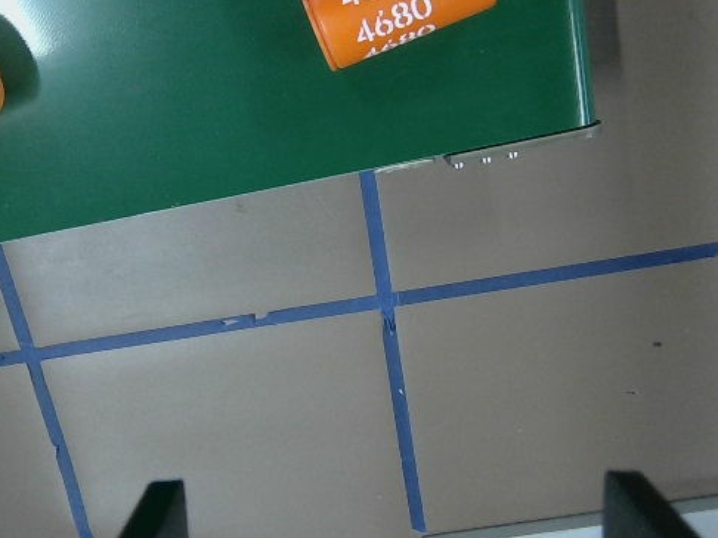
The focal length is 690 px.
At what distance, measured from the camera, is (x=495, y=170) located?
430 mm

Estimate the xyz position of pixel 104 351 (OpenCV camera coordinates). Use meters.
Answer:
(-0.174, 0.056, 0.468)

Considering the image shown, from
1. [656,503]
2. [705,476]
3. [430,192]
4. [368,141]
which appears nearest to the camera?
[656,503]

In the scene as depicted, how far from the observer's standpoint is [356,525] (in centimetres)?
51.9

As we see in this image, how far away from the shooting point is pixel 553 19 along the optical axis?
335mm

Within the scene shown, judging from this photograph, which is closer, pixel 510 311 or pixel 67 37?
pixel 67 37

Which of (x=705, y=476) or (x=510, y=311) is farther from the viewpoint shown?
(x=705, y=476)

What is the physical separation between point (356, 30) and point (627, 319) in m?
0.277

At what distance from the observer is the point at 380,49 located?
1.053 feet

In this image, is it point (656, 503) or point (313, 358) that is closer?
point (656, 503)

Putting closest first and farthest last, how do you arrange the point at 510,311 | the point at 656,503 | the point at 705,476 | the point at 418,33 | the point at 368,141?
the point at 656,503 < the point at 418,33 < the point at 368,141 < the point at 510,311 < the point at 705,476

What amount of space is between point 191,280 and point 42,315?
0.347 feet

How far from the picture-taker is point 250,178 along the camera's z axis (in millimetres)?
355

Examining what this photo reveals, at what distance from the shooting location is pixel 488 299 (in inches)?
18.07

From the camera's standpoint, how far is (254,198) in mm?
434

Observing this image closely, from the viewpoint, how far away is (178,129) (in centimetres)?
34.8

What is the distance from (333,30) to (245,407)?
0.915 feet

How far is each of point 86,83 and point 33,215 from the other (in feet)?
0.251

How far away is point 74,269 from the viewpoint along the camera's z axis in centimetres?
44.8

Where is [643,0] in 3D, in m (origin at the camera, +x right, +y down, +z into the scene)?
(0.165, -0.156, 0.397)

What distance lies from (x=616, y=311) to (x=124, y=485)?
36.9cm

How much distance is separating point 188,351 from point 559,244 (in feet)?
0.842

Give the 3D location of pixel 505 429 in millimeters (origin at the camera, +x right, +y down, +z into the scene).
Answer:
(103, 113, 492)
